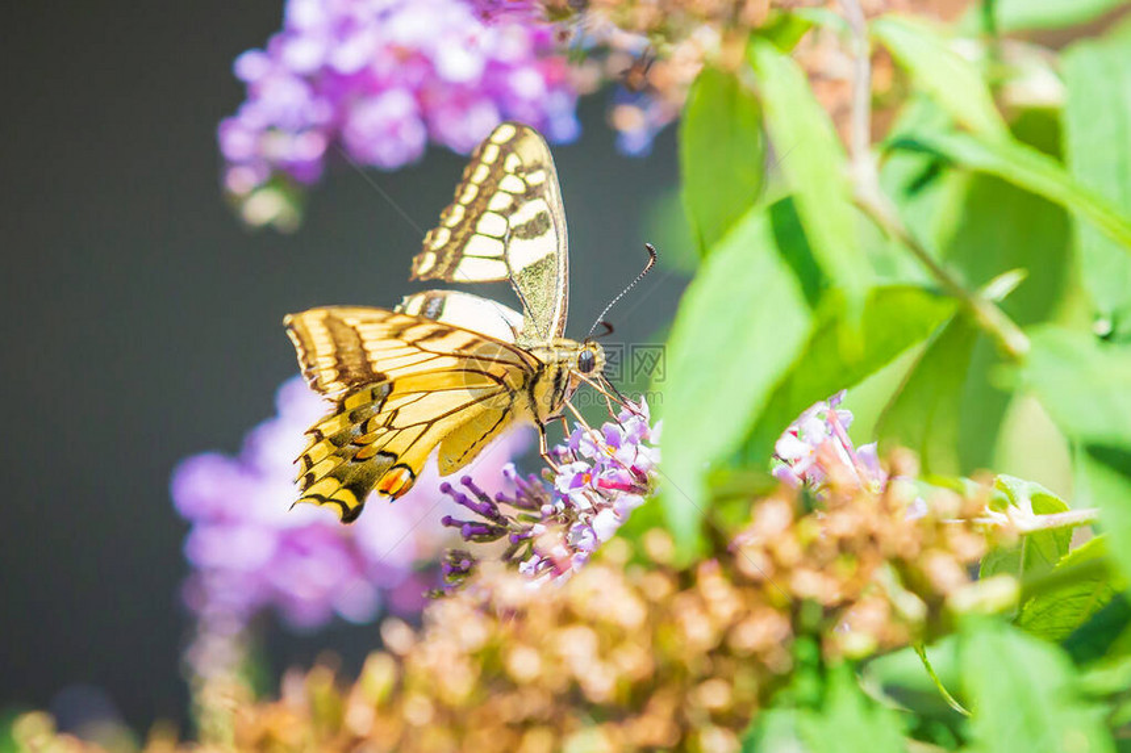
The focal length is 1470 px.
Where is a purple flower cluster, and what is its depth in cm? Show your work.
Location: (304, 535)
Endpoints: (191, 530), (499, 482)
Size in pixels = √((499 − 191)² + (530 − 482)²) = 312 px
Real size ≈ 6.0 cm
Depth = focal length × real size / size in pixels = 1470 × 6.0 / 312 = 28.3 cm
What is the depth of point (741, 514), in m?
0.147
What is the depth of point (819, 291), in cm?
14.7
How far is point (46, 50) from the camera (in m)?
0.362
